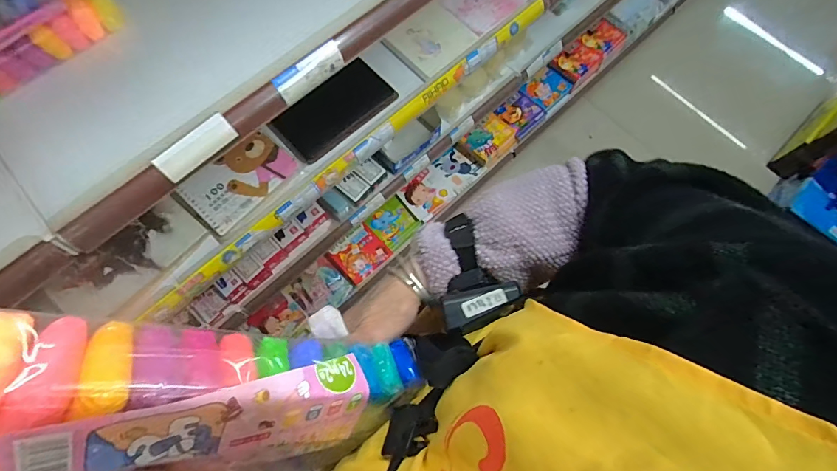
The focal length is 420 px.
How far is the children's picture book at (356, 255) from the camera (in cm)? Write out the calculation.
Edges: (341, 272), (377, 236)
True size: about 14.6 cm
Size in pixels = sqrt((377 - 341)^2 + (272 - 236)^2) = 51 px
Depth = focal length * true size / size in pixels = 420 * 14.6 / 51 = 120.2 cm
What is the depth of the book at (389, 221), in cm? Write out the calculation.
Edges: (377, 209), (408, 241)
True size: about 13.5 cm
Size in pixels = sqrt((408 - 377)^2 + (241 - 209)^2) = 45 px
Depth = focal length * true size / size in pixels = 420 * 13.5 / 45 = 126.0 cm
